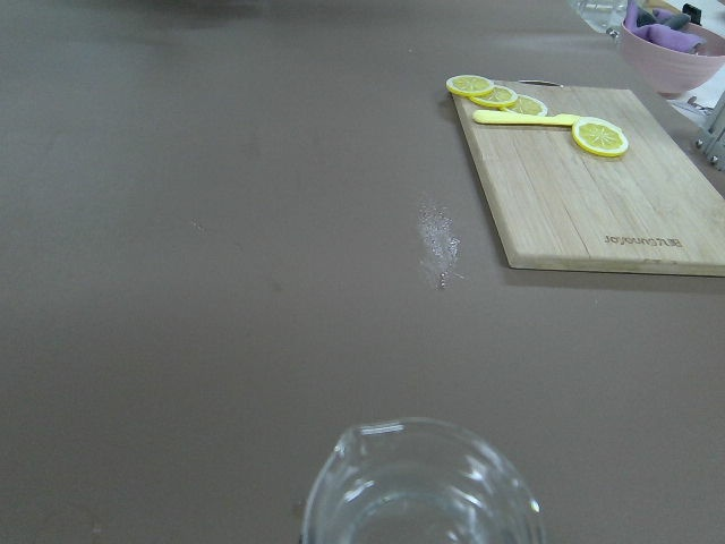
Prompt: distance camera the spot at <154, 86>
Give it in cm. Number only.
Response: 60.1

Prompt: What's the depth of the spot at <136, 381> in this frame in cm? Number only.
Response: 32.9

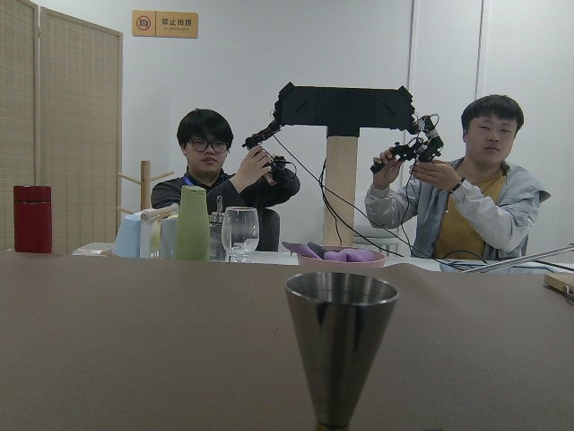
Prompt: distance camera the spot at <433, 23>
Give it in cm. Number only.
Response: 250.7

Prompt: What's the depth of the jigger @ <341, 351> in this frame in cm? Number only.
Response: 15.9

